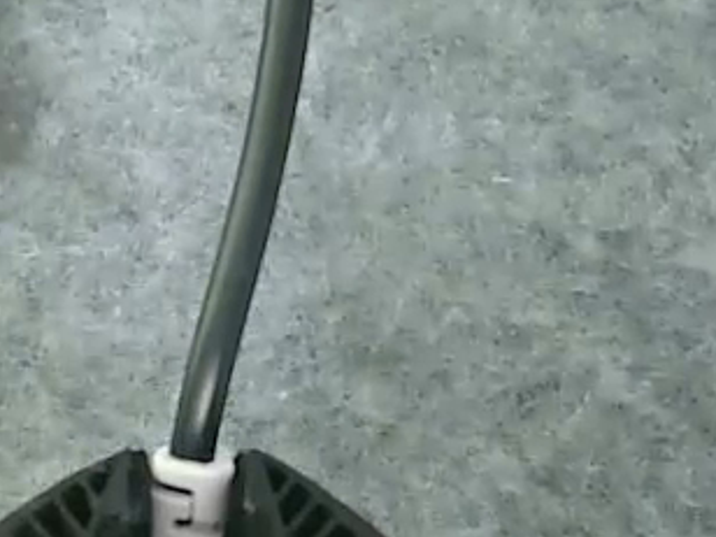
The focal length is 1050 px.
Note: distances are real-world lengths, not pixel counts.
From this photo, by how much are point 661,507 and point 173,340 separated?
0.317 feet

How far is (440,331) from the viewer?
202mm

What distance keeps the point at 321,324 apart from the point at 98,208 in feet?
0.162

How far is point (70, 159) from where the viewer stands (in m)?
0.204

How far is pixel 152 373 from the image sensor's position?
196 millimetres

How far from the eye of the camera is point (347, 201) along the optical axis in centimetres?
20.6

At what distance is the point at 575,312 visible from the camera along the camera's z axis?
0.673 ft

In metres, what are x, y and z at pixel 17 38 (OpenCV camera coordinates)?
(-0.068, -0.046, 0.208)

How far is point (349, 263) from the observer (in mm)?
204

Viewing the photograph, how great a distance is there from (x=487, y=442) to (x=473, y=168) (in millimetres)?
54

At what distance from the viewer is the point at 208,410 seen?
0.418 ft

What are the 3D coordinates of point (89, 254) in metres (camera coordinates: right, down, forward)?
(-0.052, -0.003, 0.200)

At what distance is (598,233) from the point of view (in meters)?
0.209

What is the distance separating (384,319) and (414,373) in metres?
0.012

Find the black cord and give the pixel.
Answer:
[270, 105]
